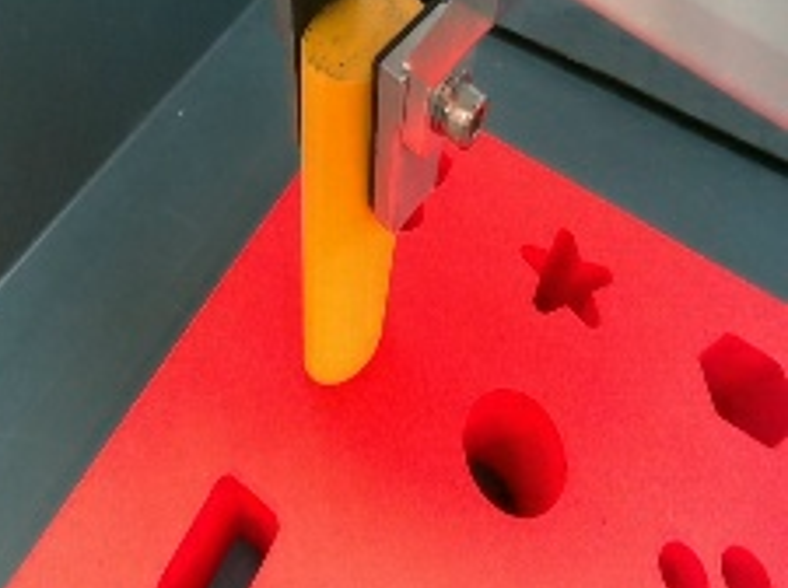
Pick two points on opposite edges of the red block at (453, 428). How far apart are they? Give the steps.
Actual size ~ 24.4 cm
Edge pixels: (120, 428), (754, 428)
Size in the image = 754 - 120 = 634 px
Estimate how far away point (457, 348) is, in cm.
20.4
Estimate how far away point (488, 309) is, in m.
0.21
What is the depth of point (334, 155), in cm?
12.9
